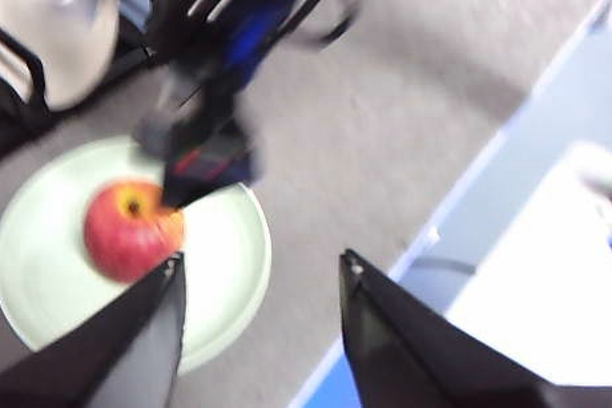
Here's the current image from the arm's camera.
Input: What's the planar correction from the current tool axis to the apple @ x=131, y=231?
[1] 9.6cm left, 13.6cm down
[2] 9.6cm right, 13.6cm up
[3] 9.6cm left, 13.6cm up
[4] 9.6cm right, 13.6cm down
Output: [1]
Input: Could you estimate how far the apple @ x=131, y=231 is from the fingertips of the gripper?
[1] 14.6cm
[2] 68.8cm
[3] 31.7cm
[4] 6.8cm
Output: [3]
